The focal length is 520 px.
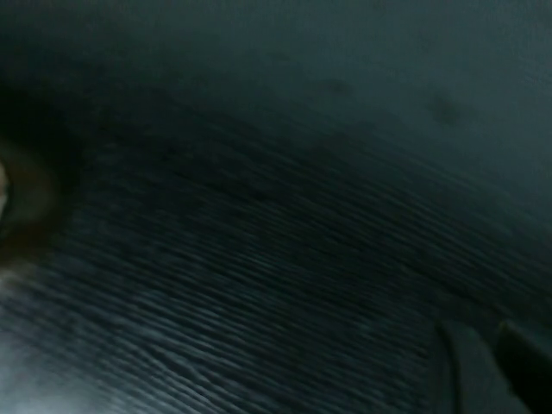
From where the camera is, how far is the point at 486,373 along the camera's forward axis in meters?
0.09

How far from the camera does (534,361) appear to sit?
0.10 meters
